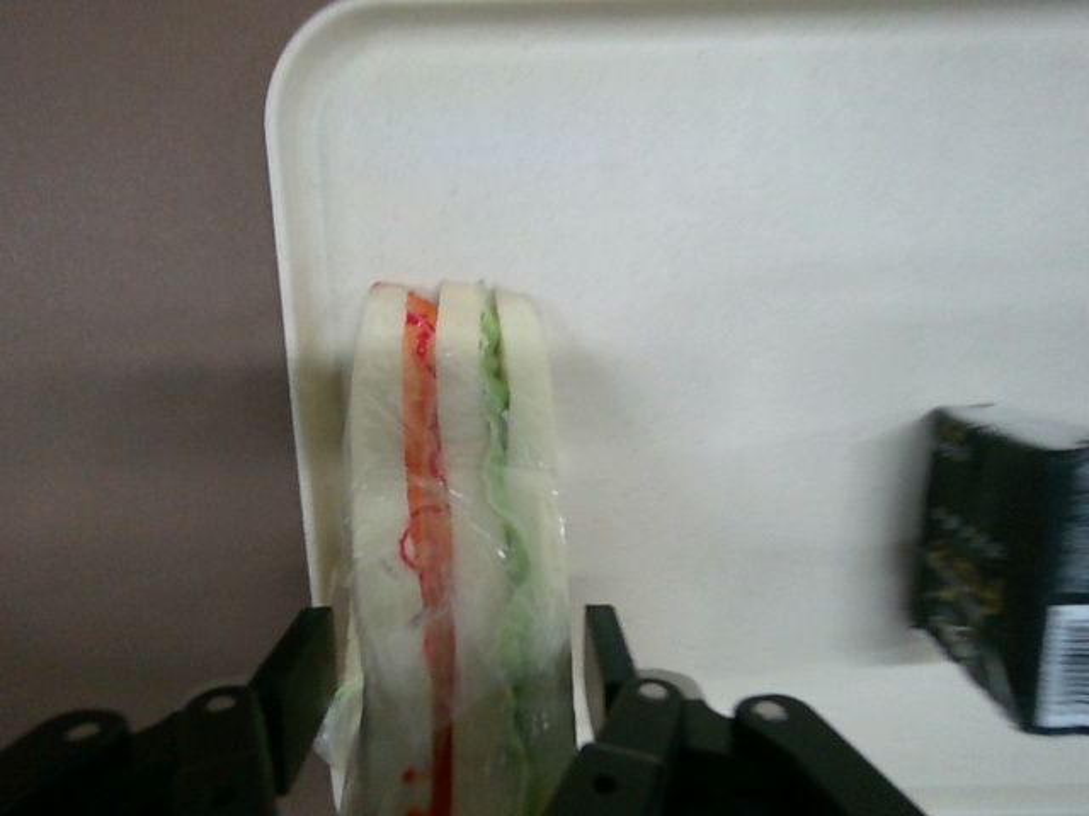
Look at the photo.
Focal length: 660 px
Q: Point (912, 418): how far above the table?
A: approx. 0mm
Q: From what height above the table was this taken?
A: approx. 201mm
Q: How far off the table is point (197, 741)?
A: approx. 117mm
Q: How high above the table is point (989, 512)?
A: approx. 37mm
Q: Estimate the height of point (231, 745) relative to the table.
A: approx. 118mm
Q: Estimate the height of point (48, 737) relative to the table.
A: approx. 113mm
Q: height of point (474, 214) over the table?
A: approx. 0mm
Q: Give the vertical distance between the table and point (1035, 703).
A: approx. 57mm
